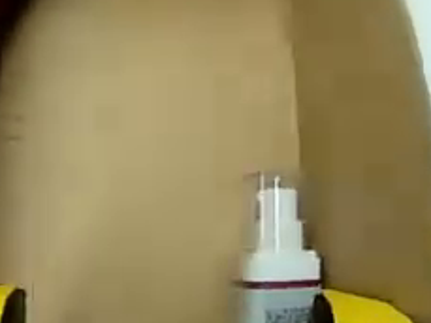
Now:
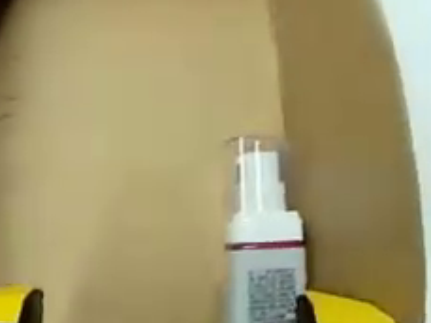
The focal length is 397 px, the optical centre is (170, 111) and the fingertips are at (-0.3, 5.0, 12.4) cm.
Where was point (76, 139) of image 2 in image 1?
[89, 155]
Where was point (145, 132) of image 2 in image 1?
[160, 152]
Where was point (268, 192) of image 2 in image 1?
[286, 230]
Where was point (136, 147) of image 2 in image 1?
[150, 166]
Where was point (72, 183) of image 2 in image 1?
[83, 198]
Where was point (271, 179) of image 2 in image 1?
[290, 217]
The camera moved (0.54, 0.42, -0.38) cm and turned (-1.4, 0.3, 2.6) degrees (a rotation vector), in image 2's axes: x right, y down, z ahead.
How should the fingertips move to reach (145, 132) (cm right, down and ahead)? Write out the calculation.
In image 1: (160, 152)
Lens distortion: too large to triangulate
Depth by eye ≈ 16.8 cm
Right of the camera = (x − centre x) × depth ÷ focal length = (145 − 170) × 16.8 ÷ 397 = -1.1 cm
Down from the camera = (y − centre y) × depth ÷ focal length = (132 − 111) × 16.8 ÷ 397 = 0.9 cm
From the fingertips = (right, down, depth) − fingertips = (-1.1, 0.9, 16.8) − (-0.3, 5.0, 12.4) = (-0.8, -4.1, 4.4) cm
Would closing now pinch that exact spot? no
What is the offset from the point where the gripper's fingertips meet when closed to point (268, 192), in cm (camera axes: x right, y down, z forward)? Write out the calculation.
In image 1: (286, 230)
Lens distortion: too large to triangulate
Depth by eye ≈ 13.6 cm
Right of the camera ≈ 3.5 cm
Down from the camera ≈ 2.9 cm
From the fingertips = (right, down, depth) − fingertips = (3.5, 2.9, 13.6) − (-0.3, 5.0, 12.4) = (3.8, -2.1, 1.2) cm
Would closing now pinch that exact spot? no
